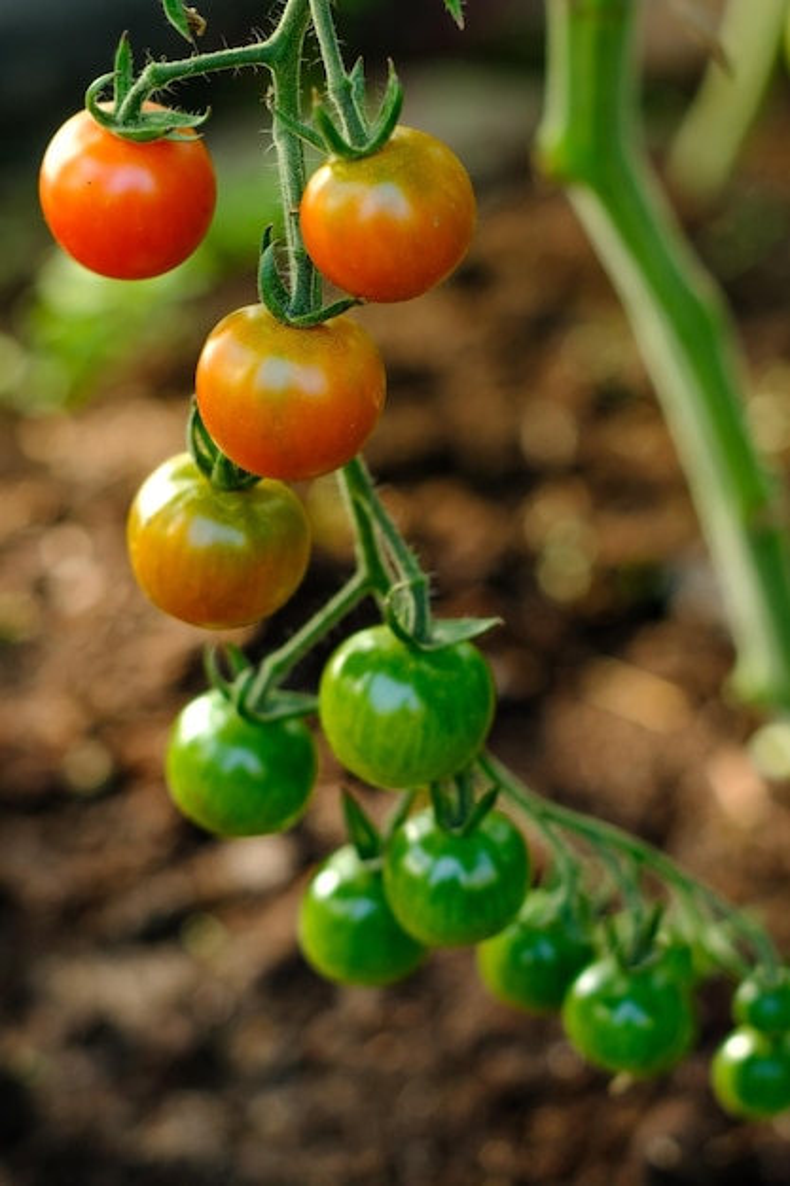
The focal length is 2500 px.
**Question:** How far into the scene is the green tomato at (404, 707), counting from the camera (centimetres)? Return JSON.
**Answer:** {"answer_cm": 37.7}

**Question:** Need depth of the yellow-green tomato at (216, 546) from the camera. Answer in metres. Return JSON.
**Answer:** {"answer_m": 0.376}

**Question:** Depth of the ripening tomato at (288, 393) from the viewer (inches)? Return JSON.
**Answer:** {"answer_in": 13.4}

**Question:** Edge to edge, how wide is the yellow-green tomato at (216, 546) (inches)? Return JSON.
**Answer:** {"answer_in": 1.1}

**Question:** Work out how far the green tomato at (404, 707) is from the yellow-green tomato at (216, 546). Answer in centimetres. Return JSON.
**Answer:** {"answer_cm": 3.7}

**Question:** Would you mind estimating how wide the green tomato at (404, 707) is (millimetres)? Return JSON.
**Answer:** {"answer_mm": 27}

